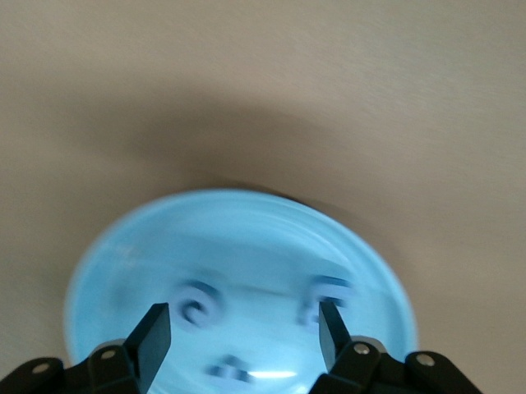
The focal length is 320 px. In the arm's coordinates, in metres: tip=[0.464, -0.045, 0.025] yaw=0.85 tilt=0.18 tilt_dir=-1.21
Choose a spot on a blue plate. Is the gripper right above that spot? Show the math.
Blue plate: at (243, 263)
Spot straight below the gripper: (250, 285)
Gap right in the image ≈ -0.004 m
Gap up in the image ≈ 0.015 m
Image right, in the arm's axes = (cos(yaw), sin(yaw)) = (cos(0.85), sin(0.85)) = (0.660, 0.751)
Image up, in the arm's axes = (-sin(yaw), cos(yaw)) = (-0.751, 0.660)
Move = gap right × image right + gap up × image up = -0.004 × (0.660, 0.751) + 0.015 × (-0.751, 0.660) = (-0.014, 0.007) m
Target = tip + move = (0.464, -0.045) + (-0.014, 0.007) = (0.450, -0.038) m
Distance to move = √((-0.014)² + 0.007²) = 0.016 m
Lined up (within 0.02 m)? 0.016 < 0.02, so yes
